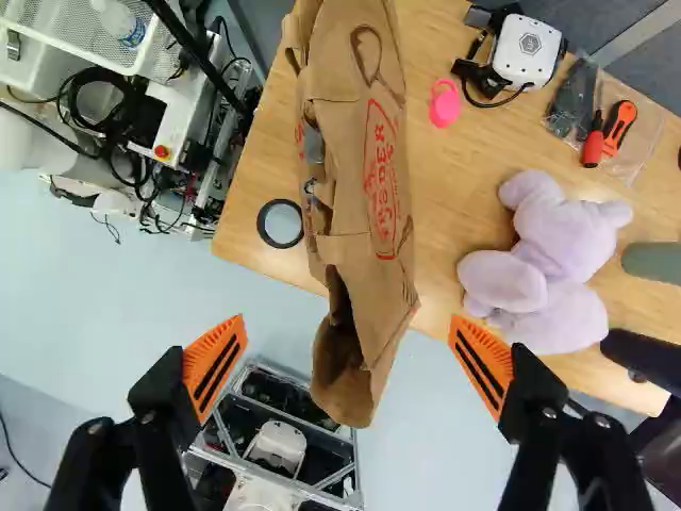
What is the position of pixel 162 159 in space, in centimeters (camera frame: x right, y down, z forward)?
(-47.4, -27.2, 64.5)

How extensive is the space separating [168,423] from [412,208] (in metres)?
0.444

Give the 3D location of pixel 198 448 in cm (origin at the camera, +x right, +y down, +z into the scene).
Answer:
(-38.6, 46.8, 64.8)

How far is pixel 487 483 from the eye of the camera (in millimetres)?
1354

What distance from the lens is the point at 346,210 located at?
0.186 m

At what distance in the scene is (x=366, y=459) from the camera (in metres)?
1.313

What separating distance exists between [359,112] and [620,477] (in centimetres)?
24.3

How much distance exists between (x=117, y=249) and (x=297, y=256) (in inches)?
45.55

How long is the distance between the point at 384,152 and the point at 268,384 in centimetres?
111.6

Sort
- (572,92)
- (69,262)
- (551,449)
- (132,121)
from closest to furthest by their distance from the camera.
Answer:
(551,449) → (572,92) → (132,121) → (69,262)

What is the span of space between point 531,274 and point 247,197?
0.489 metres

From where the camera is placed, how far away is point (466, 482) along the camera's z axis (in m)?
1.348

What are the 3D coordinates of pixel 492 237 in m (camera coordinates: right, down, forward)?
(0.281, -0.056, 0.500)

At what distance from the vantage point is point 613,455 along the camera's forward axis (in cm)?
8.7

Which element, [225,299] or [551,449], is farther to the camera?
[225,299]

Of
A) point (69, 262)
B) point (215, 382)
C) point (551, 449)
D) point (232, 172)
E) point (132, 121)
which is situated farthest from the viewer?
point (69, 262)

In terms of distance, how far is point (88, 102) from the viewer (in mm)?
665

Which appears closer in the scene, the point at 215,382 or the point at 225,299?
the point at 215,382

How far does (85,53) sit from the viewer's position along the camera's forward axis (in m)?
0.417

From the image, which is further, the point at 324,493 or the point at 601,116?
the point at 324,493

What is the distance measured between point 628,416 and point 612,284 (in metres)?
1.513

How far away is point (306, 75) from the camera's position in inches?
6.82

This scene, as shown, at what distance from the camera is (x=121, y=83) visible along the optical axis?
61.9 cm
